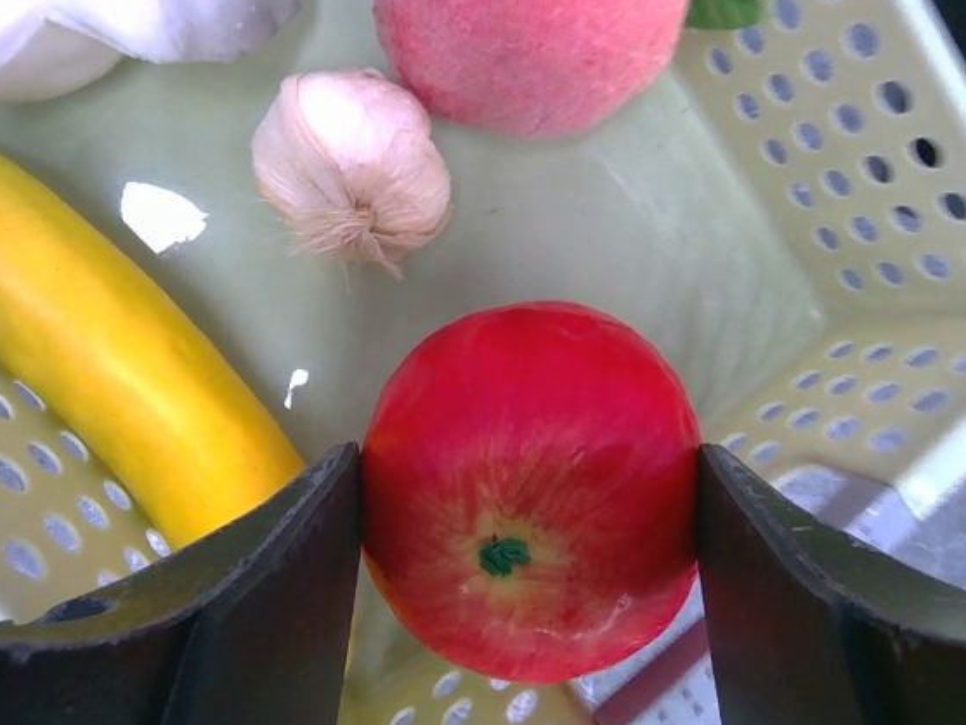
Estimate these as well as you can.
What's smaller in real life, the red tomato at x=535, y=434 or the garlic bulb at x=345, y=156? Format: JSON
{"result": "garlic bulb"}

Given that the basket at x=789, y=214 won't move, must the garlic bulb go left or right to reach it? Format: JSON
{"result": "right"}

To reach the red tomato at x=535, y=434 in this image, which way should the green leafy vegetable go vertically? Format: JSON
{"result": "down"}

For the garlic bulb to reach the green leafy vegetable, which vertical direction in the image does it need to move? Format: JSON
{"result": "up"}

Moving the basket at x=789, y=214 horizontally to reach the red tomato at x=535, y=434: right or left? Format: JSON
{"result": "left"}

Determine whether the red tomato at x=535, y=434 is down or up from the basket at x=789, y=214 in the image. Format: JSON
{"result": "down"}

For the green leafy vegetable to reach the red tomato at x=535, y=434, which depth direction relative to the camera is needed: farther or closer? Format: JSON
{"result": "closer"}

